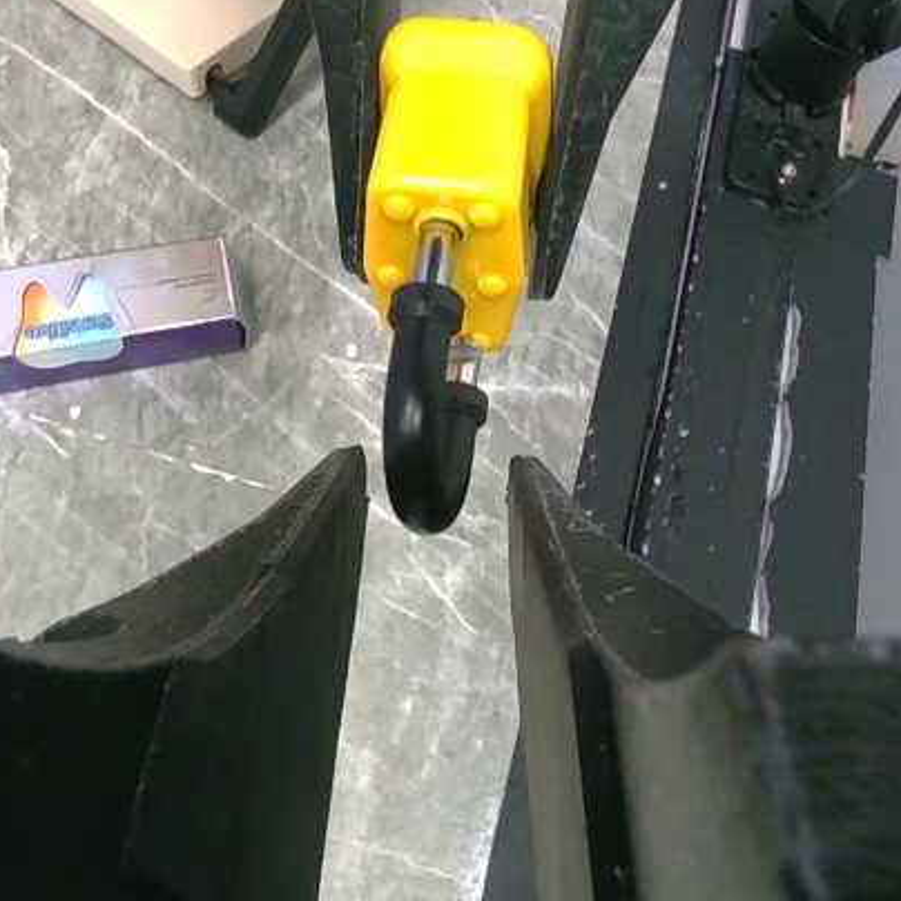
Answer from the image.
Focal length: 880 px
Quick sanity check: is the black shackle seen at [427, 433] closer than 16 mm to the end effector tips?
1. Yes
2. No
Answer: 2.
